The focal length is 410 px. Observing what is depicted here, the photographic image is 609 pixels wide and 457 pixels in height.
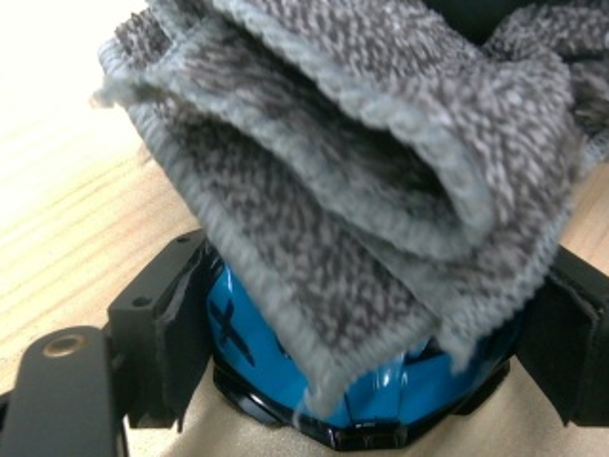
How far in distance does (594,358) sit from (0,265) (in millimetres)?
139

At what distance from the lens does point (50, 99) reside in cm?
14.7

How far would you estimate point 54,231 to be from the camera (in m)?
0.12

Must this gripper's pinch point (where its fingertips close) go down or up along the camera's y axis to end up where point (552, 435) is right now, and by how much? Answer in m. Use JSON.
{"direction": "down", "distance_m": 0.040}

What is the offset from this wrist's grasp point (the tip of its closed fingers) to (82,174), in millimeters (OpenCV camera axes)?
(-83, -25, 18)

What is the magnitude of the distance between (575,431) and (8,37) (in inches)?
8.97

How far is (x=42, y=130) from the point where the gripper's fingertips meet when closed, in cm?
11.2

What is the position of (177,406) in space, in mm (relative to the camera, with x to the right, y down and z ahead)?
(-21, 30, 70)

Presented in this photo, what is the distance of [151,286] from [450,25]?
81 millimetres

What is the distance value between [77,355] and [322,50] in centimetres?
5.6

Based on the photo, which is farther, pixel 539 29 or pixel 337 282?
pixel 539 29

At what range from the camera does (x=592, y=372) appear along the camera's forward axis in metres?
0.06

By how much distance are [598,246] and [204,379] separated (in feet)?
0.37

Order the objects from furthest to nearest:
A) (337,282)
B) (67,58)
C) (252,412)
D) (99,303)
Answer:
(67,58)
(99,303)
(252,412)
(337,282)

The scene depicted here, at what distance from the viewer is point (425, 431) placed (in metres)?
0.07

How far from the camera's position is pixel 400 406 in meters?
0.07

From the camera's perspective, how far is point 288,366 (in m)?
0.07

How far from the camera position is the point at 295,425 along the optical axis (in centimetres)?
7.4

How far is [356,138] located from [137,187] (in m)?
0.08

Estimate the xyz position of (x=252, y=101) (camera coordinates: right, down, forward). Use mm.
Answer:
(-9, -21, 69)

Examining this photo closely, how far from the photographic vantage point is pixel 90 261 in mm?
116

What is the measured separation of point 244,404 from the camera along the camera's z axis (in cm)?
8.0

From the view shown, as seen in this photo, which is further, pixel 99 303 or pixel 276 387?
pixel 99 303

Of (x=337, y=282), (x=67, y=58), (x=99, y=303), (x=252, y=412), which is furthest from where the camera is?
(x=67, y=58)

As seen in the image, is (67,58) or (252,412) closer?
(252,412)

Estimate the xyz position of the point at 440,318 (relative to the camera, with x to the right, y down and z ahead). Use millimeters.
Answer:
(19, 13, 58)

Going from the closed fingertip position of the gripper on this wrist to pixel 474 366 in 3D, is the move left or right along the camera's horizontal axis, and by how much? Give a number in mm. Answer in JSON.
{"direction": "right", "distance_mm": 18}
